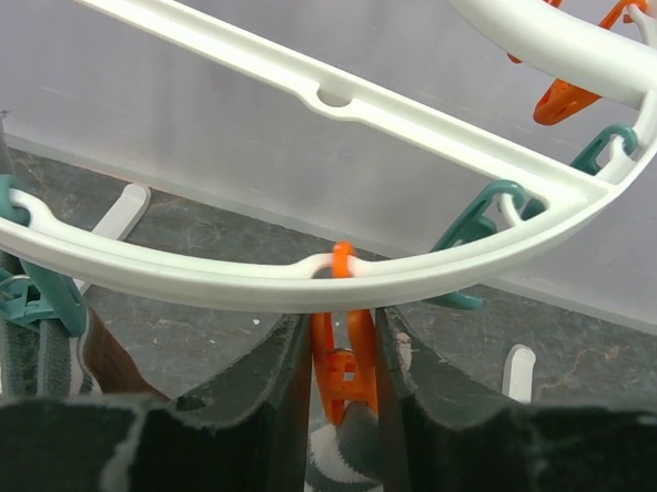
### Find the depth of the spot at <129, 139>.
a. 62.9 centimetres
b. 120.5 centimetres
a.

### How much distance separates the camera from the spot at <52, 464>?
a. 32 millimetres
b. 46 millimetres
a.

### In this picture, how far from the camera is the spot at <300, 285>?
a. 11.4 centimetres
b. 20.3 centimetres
a.

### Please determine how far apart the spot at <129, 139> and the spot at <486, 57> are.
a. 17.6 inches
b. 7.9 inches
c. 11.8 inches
a.

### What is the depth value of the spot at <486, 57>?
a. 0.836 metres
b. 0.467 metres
b.

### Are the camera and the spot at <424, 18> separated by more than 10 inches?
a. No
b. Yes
b.

